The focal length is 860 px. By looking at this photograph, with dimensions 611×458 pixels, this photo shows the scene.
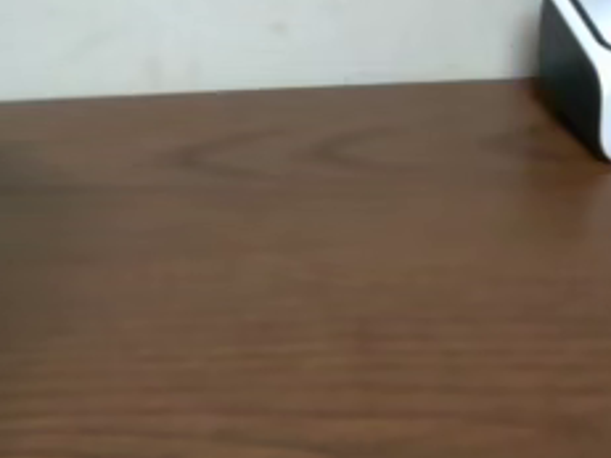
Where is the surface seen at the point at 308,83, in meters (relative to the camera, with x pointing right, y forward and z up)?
(0.004, 0.606, 0.102)

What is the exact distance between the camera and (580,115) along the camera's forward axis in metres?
0.516

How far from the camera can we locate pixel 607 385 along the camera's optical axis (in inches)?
13.58

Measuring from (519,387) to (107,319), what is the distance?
18.4 centimetres

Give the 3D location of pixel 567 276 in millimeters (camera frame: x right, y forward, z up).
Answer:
(128, 408, -23)

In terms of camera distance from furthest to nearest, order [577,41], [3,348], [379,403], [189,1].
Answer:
[189,1]
[577,41]
[3,348]
[379,403]

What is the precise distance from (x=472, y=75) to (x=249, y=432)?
1.187ft

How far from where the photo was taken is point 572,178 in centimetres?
48.6

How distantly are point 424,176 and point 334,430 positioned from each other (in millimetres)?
204

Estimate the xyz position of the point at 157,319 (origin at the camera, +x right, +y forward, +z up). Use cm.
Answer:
(-6.5, 39.4, -4.0)

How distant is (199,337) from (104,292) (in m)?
0.059

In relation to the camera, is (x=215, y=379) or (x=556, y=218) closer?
(x=215, y=379)

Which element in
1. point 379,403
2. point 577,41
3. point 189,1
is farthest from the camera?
point 189,1

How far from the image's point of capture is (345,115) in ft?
1.850

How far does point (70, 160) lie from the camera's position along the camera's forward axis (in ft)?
1.724

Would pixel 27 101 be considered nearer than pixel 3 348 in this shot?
No

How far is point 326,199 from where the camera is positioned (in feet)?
1.563

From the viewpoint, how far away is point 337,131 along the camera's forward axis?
1.790 feet

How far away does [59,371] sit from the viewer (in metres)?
0.368

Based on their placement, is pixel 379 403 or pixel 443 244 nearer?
pixel 379 403

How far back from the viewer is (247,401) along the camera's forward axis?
347 mm

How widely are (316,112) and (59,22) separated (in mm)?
177

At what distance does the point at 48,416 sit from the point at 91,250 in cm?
11.7
